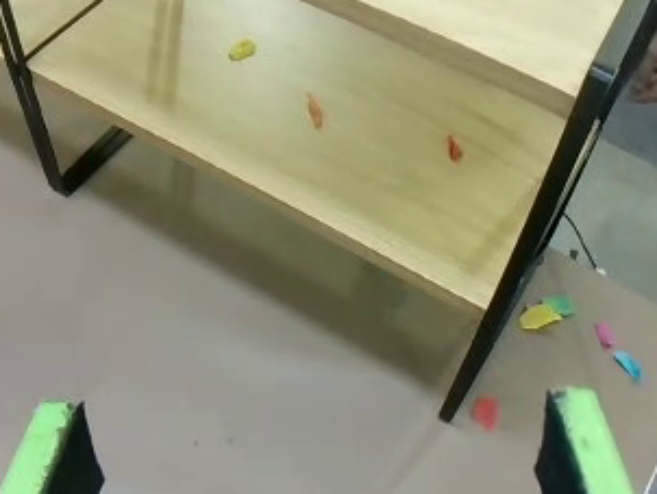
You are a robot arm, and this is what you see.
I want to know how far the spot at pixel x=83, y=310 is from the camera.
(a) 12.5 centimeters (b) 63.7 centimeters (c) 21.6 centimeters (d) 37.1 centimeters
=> b
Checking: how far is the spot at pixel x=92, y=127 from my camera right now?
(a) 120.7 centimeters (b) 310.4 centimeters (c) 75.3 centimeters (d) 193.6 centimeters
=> c
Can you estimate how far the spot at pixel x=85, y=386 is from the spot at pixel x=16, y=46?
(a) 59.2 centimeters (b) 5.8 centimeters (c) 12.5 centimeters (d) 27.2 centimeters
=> d
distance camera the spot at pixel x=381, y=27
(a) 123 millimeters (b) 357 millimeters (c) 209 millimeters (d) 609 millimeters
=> b
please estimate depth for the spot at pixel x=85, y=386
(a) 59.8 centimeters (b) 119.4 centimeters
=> a
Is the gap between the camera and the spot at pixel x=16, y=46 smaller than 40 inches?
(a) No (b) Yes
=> b
